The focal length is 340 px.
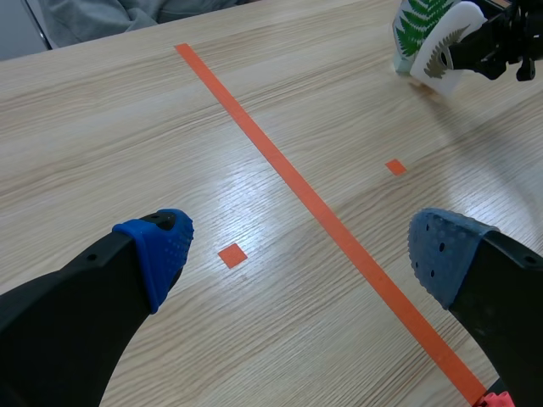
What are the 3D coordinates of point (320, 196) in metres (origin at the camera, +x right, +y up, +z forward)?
(0.048, 0.015, 0.350)

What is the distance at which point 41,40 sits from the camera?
0.724 metres

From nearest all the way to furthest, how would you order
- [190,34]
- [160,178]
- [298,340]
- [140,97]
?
[298,340] → [160,178] → [140,97] → [190,34]

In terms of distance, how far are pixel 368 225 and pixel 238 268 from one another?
136 millimetres

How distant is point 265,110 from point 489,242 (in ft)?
1.176

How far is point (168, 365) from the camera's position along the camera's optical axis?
0.255 metres

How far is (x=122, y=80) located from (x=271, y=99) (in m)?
0.191

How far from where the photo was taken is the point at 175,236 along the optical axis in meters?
0.103

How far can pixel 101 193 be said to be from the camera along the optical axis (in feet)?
1.086

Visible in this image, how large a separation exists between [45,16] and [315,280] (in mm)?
710

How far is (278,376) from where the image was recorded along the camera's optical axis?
0.257 m

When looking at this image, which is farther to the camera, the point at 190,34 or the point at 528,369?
the point at 190,34

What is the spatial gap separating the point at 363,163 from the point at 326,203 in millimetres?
74

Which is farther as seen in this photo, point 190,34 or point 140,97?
point 190,34

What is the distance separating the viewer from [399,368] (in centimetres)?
26.6

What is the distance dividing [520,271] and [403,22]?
0.463m

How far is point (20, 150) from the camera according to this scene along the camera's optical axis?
352 millimetres

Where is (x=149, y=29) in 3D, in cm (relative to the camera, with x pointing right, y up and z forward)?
(-18.3, 26.6, 48.4)

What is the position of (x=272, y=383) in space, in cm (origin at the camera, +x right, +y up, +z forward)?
(-0.1, -13.3, 25.4)

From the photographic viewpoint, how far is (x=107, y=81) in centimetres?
41.8

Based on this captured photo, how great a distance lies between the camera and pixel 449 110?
1.434 ft

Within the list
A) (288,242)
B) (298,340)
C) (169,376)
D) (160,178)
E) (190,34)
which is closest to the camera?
(169,376)

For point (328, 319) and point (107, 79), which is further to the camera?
point (107, 79)
